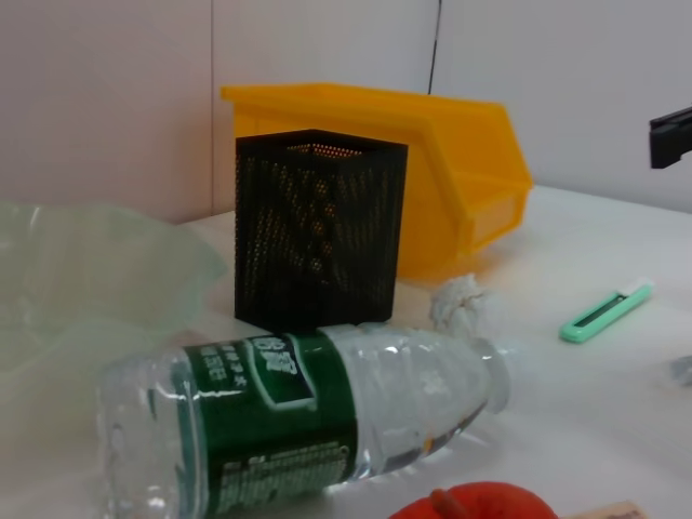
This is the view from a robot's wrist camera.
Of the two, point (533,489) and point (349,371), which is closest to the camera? point (349,371)
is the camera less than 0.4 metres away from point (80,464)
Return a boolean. true
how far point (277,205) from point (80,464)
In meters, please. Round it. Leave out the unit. 0.16
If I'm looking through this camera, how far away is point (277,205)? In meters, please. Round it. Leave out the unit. 0.35
